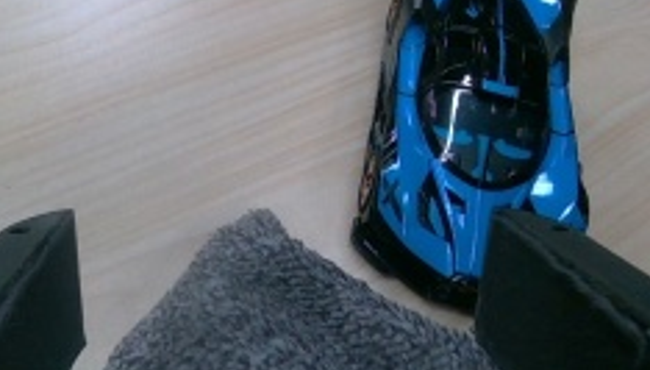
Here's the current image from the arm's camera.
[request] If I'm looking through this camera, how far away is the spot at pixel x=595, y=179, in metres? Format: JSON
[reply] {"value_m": 0.244}
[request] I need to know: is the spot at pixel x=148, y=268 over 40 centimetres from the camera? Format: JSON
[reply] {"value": false}
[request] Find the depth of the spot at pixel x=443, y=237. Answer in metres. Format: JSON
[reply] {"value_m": 0.189}
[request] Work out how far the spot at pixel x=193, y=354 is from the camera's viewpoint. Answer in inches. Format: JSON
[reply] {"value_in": 4.6}
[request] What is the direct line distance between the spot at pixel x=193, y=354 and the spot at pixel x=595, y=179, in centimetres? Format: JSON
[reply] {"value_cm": 18.2}
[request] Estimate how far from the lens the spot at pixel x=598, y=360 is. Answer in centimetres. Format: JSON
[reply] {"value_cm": 7.6}
